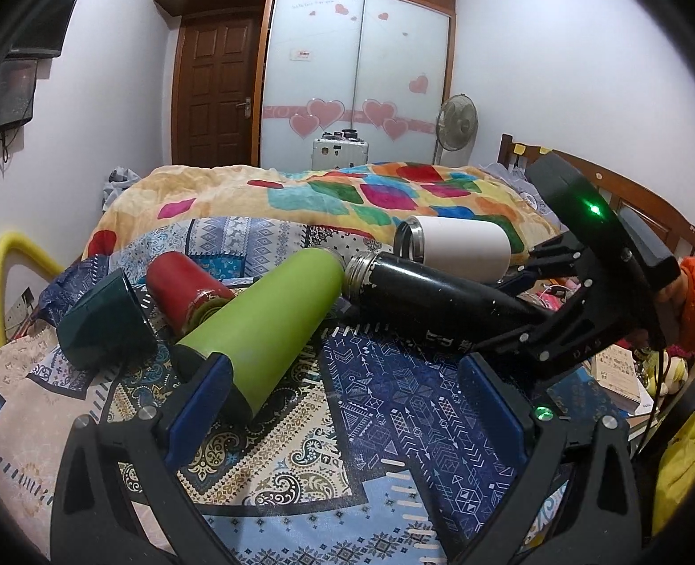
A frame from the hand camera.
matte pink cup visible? No.
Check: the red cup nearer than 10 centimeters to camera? No.
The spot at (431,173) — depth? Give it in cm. It's 102.4 centimeters away.
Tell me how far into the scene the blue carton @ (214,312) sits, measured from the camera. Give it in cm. I'd need a view that shows the blue carton, and this one doesn't.
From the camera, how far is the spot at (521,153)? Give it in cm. I'd estimate 123.4 centimeters.
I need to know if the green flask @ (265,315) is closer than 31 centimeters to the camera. Yes.
